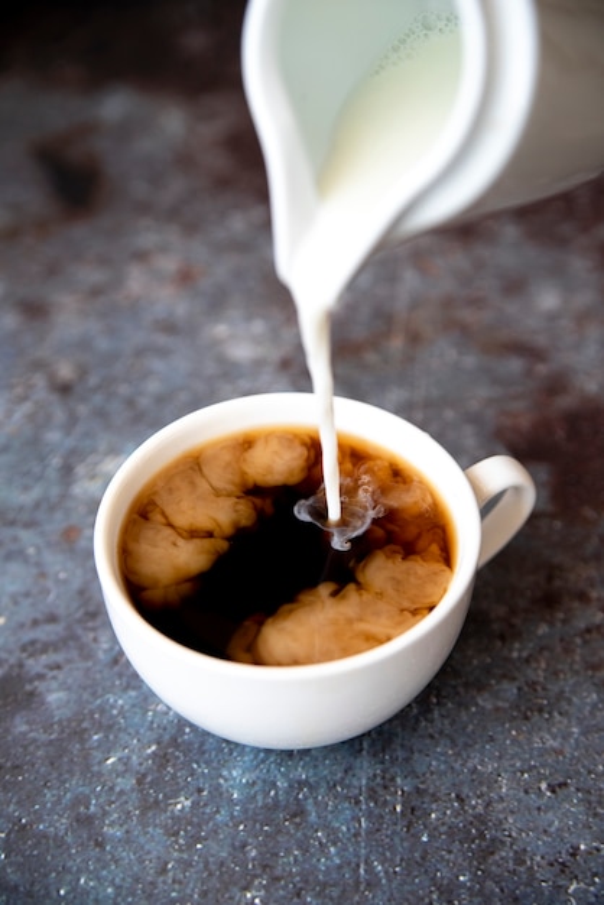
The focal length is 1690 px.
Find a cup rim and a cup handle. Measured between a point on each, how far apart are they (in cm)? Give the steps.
Cup rim: pixel (282, 674), depth: about 39.3 cm
Cup handle: pixel (507, 500), depth: about 46.1 cm
Gap across the image: about 7.2 cm
Depth gap = 46.1 - 39.3 = 6.8 cm
Distance = sqrt(gap across the image^2 + depth gap^2) = sqrt(7.2^2 + 6.8^2) = 9.9 cm
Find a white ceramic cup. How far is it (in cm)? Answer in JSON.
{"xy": [315, 684], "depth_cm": 39.6}
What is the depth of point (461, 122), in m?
0.365
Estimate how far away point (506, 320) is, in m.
0.586
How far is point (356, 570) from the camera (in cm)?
44.2
